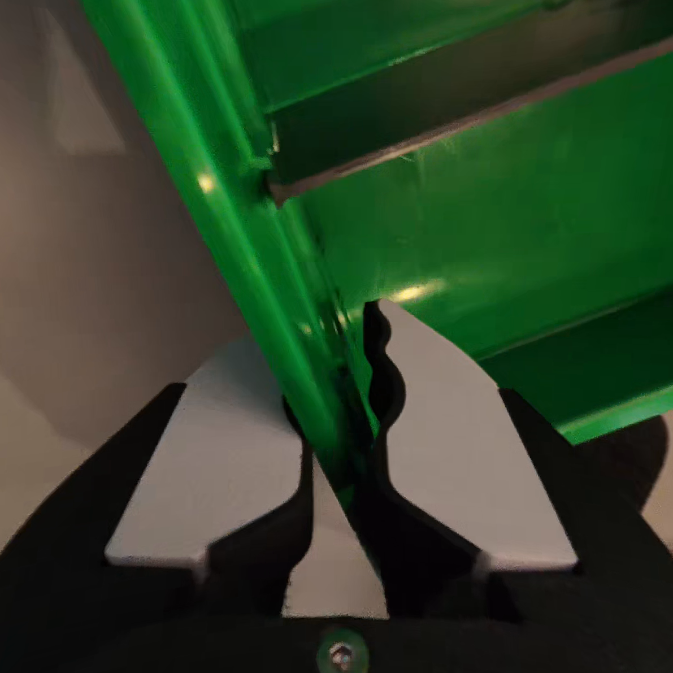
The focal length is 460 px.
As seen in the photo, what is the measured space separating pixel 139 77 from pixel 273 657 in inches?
2.74

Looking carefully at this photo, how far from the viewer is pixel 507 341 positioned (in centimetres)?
20.1

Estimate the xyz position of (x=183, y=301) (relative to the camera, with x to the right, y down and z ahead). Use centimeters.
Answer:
(-5.7, -1.3, 17.2)

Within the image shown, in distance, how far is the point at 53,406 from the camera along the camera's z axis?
187mm

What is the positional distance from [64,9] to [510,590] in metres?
0.16

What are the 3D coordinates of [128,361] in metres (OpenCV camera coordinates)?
(-0.082, 0.010, 0.182)

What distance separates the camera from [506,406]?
0.09 m

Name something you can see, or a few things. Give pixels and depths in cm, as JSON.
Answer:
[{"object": "dark divider", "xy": [569, 72], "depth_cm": 9.2}, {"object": "empty green bin", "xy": [216, 148], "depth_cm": 6.8}]

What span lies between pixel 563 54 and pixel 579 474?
9.0 centimetres

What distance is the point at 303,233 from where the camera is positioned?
0.13 meters

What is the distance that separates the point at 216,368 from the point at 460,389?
5.2 centimetres

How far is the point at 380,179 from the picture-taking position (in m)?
0.15

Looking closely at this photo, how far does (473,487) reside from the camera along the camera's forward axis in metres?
0.07

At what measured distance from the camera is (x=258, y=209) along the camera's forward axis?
0.267ft

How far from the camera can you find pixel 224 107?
0.259 ft
